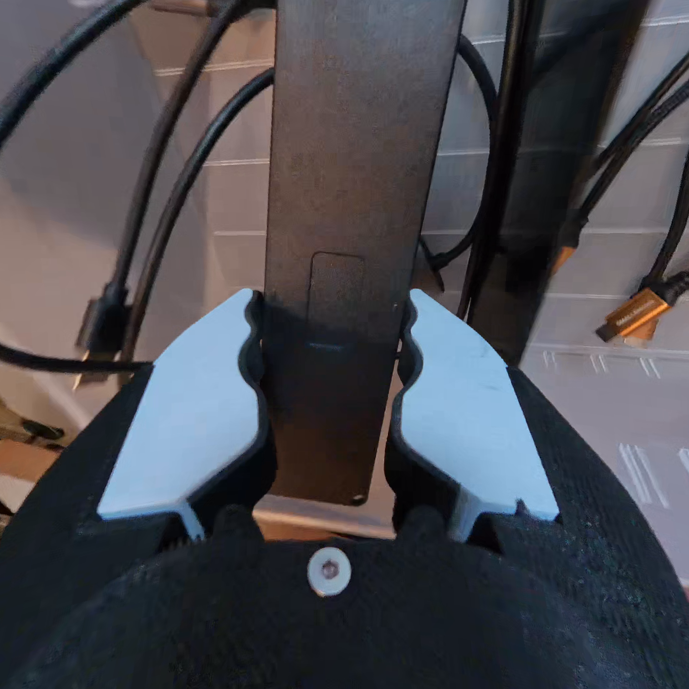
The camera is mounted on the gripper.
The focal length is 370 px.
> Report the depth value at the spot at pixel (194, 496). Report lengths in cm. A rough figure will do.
It's roughly 6 centimeters from the lens.
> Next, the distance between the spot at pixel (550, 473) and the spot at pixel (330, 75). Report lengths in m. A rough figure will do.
Approximately 0.10 meters.
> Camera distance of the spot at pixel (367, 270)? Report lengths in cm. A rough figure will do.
Somewhere near 11 centimeters.
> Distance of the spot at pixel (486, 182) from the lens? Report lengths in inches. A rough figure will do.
Close to 5 inches.
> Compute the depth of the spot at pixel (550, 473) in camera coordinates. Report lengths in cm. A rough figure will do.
I'd say 7 centimeters.
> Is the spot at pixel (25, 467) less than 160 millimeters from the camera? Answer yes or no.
No.
